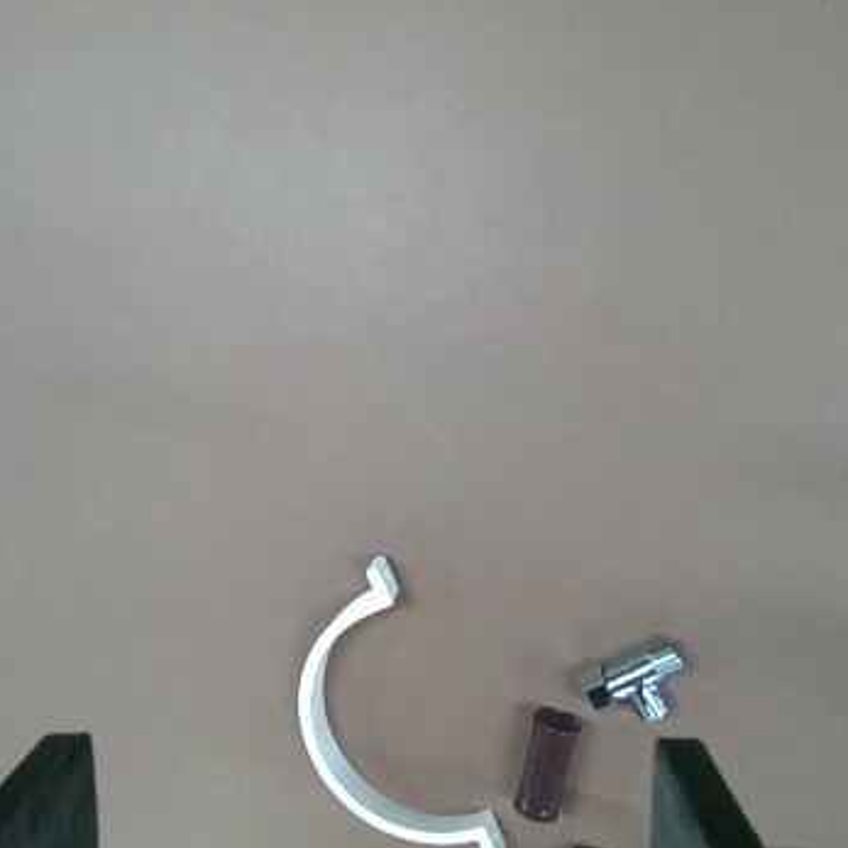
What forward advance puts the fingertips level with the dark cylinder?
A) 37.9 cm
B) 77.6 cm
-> A
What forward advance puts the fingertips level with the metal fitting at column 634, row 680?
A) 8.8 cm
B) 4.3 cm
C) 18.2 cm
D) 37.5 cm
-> D
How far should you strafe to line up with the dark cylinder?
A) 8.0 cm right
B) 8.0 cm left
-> A
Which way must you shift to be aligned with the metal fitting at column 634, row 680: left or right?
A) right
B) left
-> A
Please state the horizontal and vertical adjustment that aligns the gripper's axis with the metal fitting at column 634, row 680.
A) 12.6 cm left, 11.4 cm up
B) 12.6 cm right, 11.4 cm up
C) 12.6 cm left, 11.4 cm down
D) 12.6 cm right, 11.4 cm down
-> D
